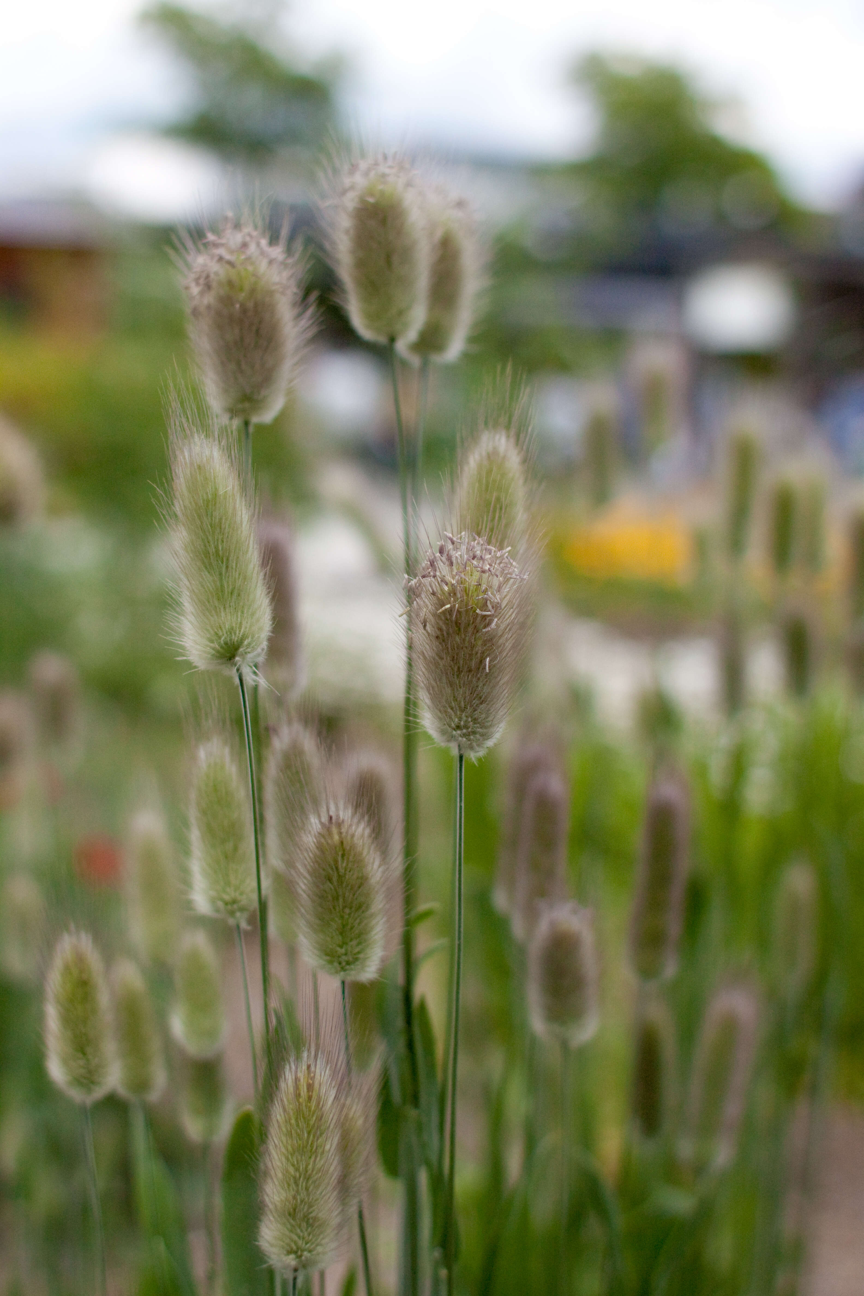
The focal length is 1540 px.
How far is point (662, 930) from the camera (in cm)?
35.7
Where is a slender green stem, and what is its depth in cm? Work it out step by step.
Position in the image: (257, 864)
Edges: (241, 670), (268, 1059)
Apparent size = √((268 − 241)² + (1059 − 670)²) = 390 px
Physical size ≈ 6.7 cm
Distance from the camera = focal length × physical size ÷ apparent size = 1540 × 6.7 ÷ 390 = 26.5 cm
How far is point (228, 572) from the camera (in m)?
0.250
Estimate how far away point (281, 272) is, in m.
0.273
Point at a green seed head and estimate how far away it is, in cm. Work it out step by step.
Position in the image: (215, 555)
Edges: (176, 402), (233, 669)
Apparent size = √((233 − 176)² + (669 − 402)²) = 273 px
Physical size ≈ 4.4 cm
Distance from the camera = focal length × physical size ÷ apparent size = 1540 × 4.4 ÷ 273 = 24.8 cm
